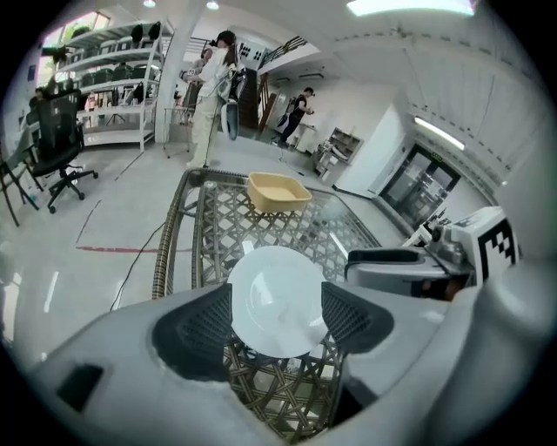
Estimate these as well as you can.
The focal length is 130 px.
Tell me how far into the scene the plate located at (274,296) sits, measured from the camera. Give it in m.
about 0.18 m
Tell me how far into the scene the surface at (252,336) sits, measured from the camera. Give it in m.
about 0.12 m
Tell me how far into the scene the surface at (330,169) sits, measured from the camera. Give it in m.
about 2.72 m
Tell me how far into the scene the surface at (359,143) sits, measured from the camera. Give it in m.
about 2.34 m
Tell me how far into the scene the surface at (296,257) sits, measured from the camera. Give it in m.
about 0.22 m
